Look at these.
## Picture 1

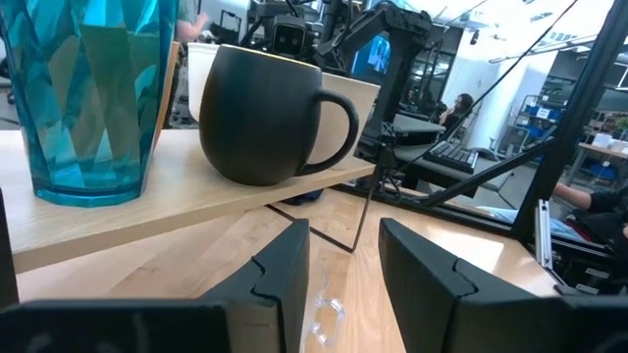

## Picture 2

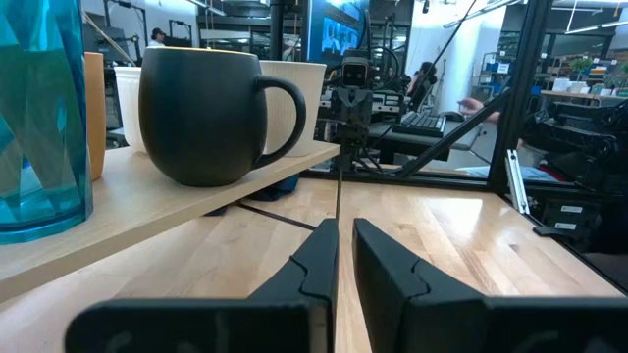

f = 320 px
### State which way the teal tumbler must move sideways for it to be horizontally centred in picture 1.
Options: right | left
right

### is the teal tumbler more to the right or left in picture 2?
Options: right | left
left

